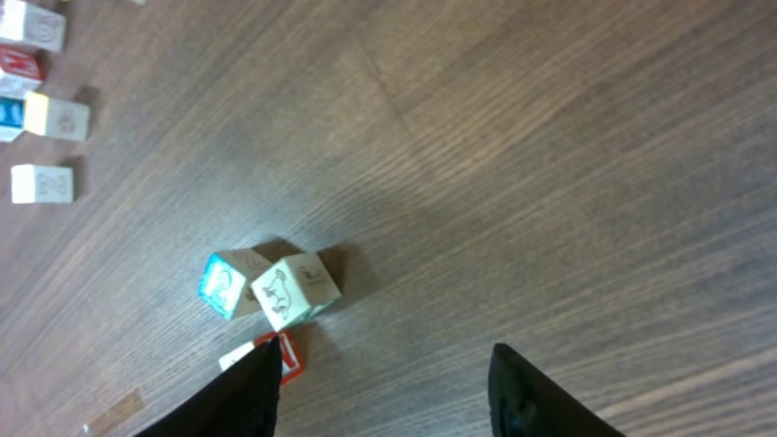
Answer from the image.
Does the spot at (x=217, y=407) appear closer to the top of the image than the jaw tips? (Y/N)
N

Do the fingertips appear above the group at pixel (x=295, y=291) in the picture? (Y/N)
N

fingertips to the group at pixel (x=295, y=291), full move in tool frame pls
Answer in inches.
left by 1.8 in, down by 1.8 in, forward by 3.7 in

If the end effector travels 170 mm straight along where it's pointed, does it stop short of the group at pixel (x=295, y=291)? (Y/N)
N

